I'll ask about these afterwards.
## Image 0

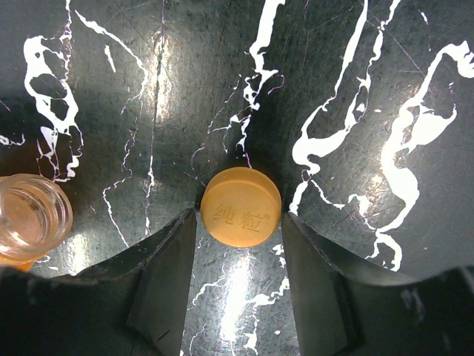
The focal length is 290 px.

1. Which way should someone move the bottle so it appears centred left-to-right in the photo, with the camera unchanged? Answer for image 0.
Right
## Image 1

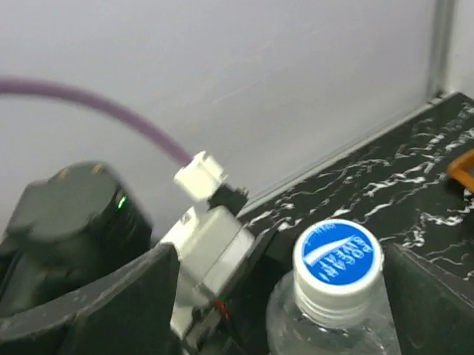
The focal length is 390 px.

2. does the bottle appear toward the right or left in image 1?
Right
